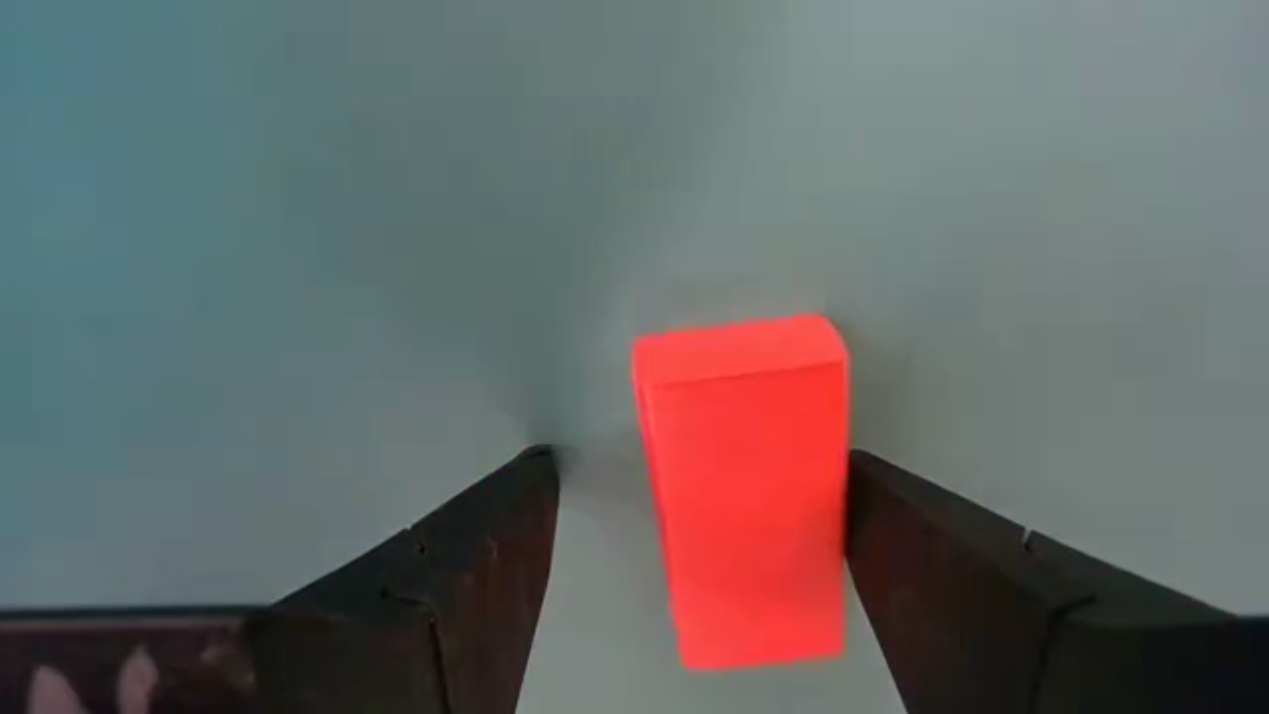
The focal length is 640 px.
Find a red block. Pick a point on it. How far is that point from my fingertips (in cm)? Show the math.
Where the fingertips would meet: at (699, 475), depth: about 11.0 cm
Red block: at (740, 486), depth: about 9.2 cm
Ahead = object depth - fingertip depth = 9.2 - 11.0 = -1.8 cm
Right of the fingertips: about 0.4 cm
Down from the fingertips: about -0.1 cm
Total distance = sqrt(ahead^2 + right^2 + down^2) = sqrt((-1.8)^2 + 0.4^2 + (-0.1)^2) = 1.8 cm
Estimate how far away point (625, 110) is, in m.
0.084
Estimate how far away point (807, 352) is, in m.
0.088
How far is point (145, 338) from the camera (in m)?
0.096
